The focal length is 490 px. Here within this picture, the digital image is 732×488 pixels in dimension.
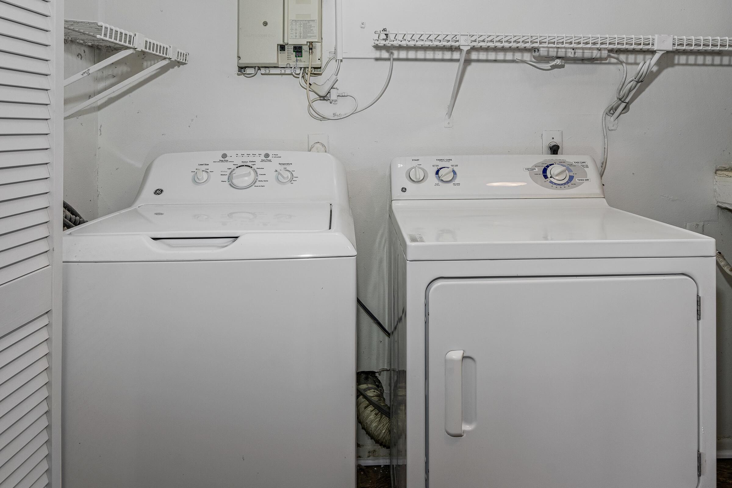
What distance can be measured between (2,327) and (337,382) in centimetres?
66

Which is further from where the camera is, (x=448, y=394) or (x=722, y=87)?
(x=722, y=87)

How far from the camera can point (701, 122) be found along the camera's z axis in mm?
1844

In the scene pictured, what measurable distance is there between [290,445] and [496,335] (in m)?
0.52

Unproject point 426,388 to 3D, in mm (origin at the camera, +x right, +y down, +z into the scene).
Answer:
(134, 319, 1076)

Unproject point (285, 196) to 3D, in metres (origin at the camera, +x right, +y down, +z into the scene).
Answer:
(-0.25, -0.15, 1.54)

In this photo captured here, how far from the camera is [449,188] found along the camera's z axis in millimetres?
1634

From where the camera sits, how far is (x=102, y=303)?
1041 mm

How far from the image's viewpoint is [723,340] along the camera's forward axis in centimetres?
186

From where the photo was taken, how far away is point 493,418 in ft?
3.53

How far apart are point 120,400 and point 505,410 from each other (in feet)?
2.75

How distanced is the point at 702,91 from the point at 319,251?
168 centimetres

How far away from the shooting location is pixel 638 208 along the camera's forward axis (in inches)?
73.3

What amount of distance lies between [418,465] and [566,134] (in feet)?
4.34

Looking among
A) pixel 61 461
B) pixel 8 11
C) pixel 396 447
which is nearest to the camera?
pixel 8 11

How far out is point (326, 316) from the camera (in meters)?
1.06

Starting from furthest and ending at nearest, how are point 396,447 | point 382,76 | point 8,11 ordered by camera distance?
1. point 382,76
2. point 396,447
3. point 8,11

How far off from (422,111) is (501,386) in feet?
3.56

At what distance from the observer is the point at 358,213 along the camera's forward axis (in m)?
1.83

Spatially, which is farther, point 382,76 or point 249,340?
point 382,76

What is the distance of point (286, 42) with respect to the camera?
1.74 metres

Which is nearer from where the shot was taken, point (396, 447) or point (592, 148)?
point (396, 447)

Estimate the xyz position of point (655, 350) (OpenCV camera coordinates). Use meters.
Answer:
(0.64, 0.24, 1.08)
